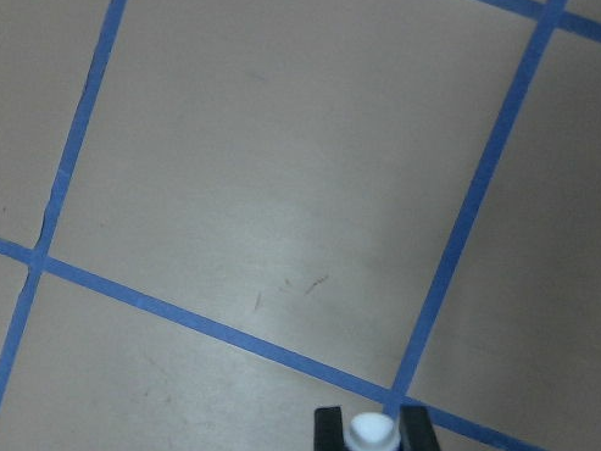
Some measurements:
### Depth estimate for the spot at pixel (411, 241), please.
Its depth is about 33.4 cm.

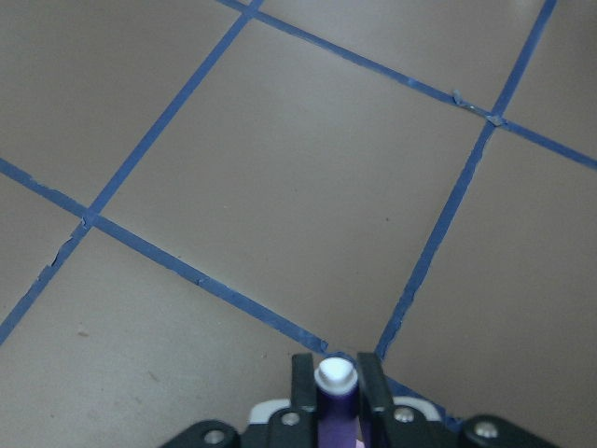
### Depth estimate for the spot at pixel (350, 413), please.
Its depth is about 11.5 cm.

